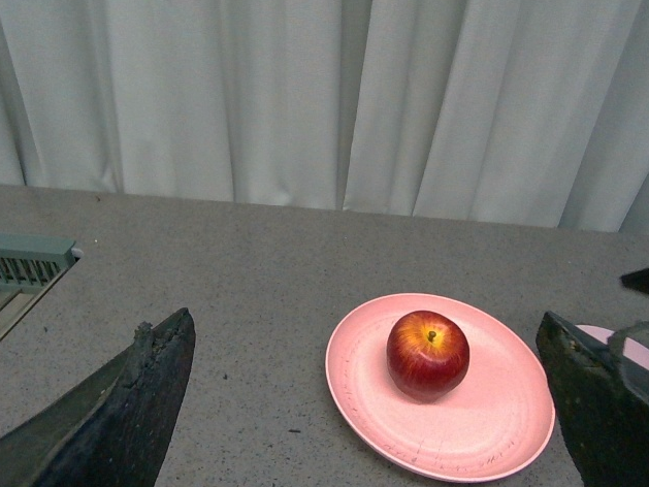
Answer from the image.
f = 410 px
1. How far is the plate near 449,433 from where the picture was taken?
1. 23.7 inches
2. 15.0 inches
2
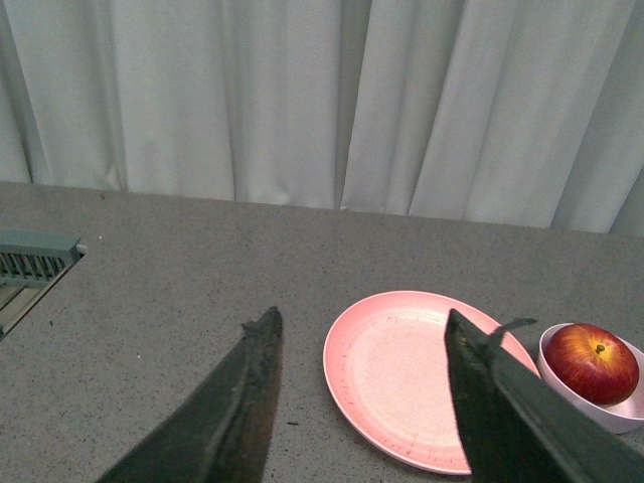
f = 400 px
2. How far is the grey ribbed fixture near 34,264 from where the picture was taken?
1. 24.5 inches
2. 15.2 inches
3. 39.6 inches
1
